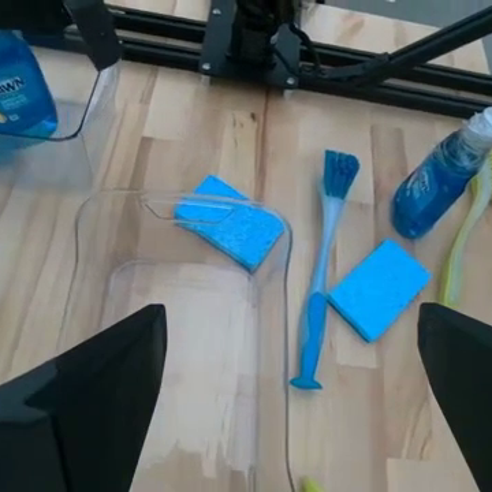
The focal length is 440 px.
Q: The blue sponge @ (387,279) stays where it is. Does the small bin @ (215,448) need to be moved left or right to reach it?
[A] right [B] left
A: A
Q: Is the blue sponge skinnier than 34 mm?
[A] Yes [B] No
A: B
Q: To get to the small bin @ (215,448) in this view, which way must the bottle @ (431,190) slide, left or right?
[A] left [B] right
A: A
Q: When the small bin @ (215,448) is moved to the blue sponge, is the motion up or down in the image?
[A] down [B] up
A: B
